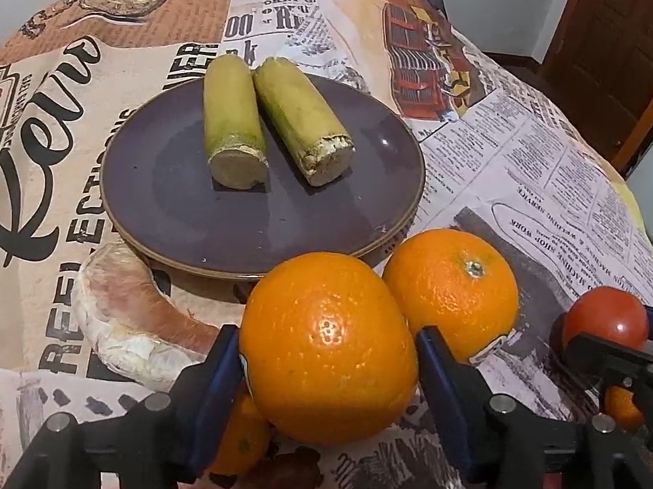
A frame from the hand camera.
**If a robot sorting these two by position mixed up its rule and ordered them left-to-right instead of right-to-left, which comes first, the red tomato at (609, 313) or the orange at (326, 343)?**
the orange

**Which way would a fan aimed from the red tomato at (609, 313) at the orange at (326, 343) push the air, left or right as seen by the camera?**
left

